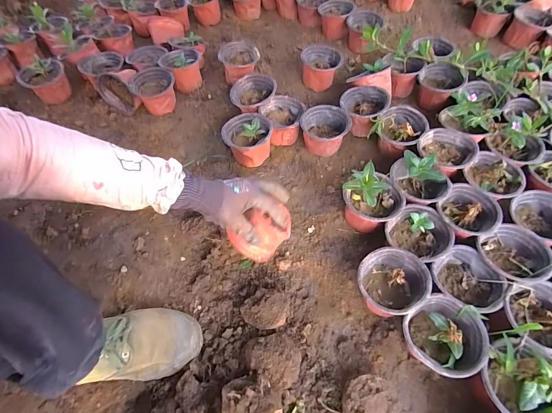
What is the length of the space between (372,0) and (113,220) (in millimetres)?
1006

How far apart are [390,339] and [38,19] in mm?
1170

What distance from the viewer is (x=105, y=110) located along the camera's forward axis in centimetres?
77.5

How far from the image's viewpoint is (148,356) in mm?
417

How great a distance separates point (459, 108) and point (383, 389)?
52.2 cm

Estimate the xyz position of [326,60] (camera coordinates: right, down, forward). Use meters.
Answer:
(0.127, -0.369, 0.778)

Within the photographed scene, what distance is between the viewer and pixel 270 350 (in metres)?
0.42

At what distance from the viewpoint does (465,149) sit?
58.3 cm

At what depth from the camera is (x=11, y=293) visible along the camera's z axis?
7.73 inches

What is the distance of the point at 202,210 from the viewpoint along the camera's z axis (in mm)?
420

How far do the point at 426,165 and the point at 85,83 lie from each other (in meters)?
0.83

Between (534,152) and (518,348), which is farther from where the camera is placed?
(534,152)

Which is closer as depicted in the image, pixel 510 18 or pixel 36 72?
pixel 36 72

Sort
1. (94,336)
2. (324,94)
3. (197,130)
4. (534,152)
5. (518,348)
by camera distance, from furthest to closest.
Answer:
1. (324,94)
2. (197,130)
3. (534,152)
4. (518,348)
5. (94,336)

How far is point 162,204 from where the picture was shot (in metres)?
0.40

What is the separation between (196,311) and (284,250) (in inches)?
6.84

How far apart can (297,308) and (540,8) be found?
1.02 metres

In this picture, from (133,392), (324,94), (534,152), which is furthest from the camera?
(324,94)

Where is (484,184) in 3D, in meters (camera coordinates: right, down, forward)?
(0.373, -0.039, 0.552)

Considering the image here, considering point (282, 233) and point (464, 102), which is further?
point (464, 102)

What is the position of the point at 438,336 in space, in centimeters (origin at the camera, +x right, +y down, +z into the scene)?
(22.1, 17.7, 41.9)

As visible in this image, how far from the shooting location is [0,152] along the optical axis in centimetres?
27.3

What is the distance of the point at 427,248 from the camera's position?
1.625ft
